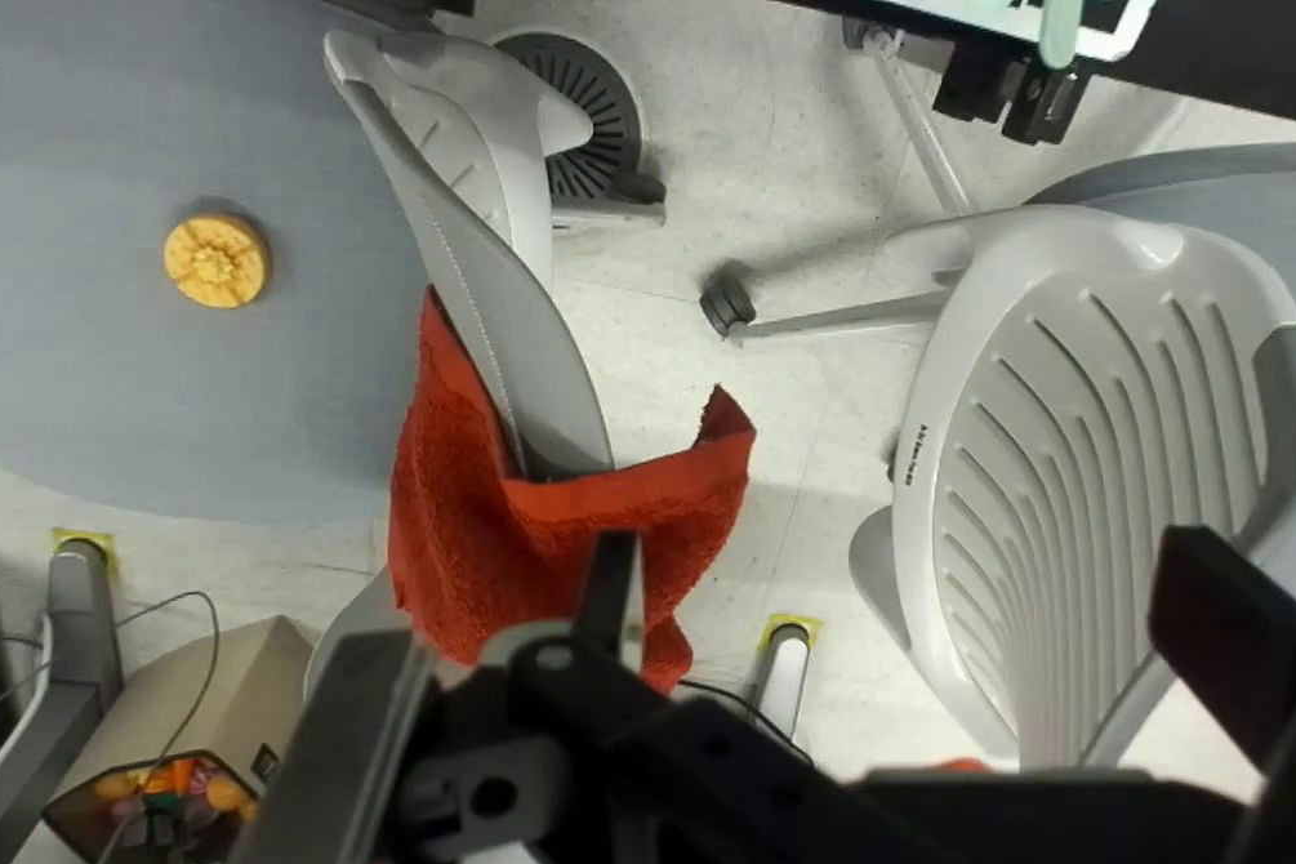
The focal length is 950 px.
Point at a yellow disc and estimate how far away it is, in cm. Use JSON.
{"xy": [216, 259], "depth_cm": 72.9}
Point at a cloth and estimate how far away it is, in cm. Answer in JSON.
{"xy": [555, 530], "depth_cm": 35.6}
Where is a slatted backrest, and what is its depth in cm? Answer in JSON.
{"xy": [1070, 450], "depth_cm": 57.8}
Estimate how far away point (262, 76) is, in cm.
68.9
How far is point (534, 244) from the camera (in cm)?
68.1
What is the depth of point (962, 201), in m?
1.07
